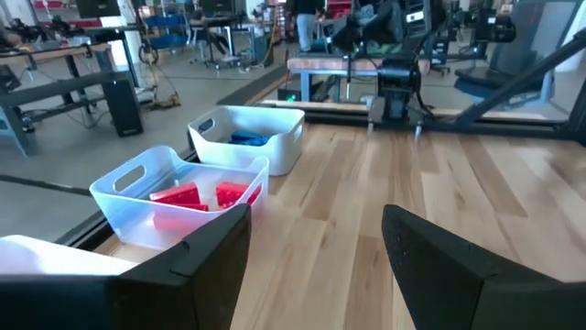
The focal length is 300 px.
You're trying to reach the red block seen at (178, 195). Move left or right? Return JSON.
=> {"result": "left"}
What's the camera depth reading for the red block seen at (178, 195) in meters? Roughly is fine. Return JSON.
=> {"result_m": 0.42}
